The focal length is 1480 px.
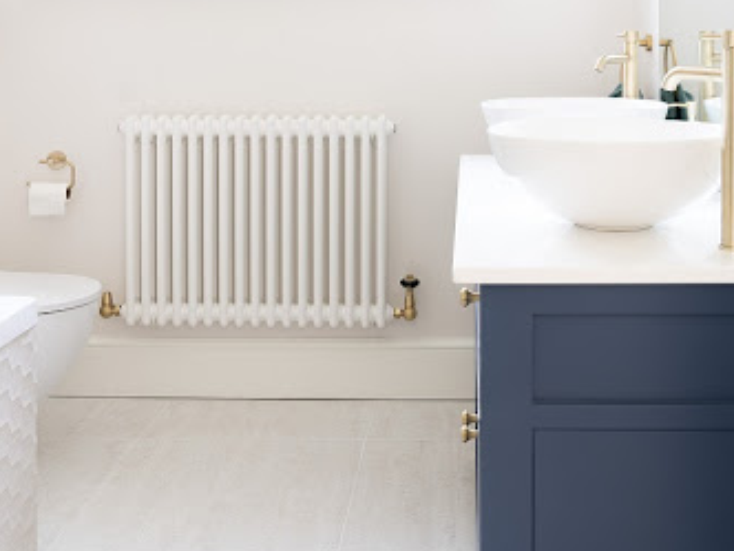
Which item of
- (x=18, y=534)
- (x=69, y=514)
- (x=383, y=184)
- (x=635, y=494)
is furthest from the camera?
(x=383, y=184)

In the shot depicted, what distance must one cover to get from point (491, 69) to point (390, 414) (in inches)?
38.3

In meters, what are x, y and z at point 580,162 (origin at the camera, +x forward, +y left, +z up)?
(2.00, -0.29, 0.15)

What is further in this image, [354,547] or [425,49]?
[425,49]

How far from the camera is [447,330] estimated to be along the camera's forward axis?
412cm

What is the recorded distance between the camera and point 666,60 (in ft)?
10.7

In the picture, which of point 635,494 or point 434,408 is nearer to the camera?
point 635,494

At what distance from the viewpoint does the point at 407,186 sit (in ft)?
13.4

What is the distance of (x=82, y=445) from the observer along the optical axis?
3.64 meters

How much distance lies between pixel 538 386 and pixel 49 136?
259 centimetres

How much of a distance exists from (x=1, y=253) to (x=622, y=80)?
181cm

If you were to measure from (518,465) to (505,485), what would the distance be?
0.03 metres

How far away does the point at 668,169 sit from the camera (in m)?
1.99

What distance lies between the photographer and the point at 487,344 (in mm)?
1842

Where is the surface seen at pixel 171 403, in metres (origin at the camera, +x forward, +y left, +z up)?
(4.07, 0.54, -0.35)

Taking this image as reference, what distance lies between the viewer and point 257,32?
4043 millimetres

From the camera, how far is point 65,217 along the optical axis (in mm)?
4159

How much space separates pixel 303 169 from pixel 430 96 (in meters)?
0.40

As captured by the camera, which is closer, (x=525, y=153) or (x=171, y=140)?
(x=525, y=153)

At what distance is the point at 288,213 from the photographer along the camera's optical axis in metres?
3.98

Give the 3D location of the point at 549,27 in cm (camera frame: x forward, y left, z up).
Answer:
(399, -49, 67)

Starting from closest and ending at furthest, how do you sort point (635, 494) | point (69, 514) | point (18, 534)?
point (635, 494) → point (18, 534) → point (69, 514)

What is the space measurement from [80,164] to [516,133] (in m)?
2.21
